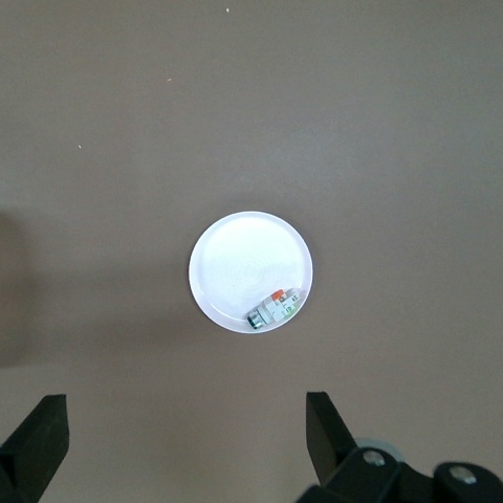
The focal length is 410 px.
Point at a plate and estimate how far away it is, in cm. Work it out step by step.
Location: (249, 256)
Edge pixels: (189, 272), (312, 272)
Size in the image = 312 - 189 = 123 px
True size ≈ 18.6 cm
Distance from the camera = focal length * true size / size in the image = 410 * 18.6 / 123 = 62.0 cm
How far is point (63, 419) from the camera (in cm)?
14.5
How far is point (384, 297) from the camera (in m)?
0.620
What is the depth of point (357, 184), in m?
0.603
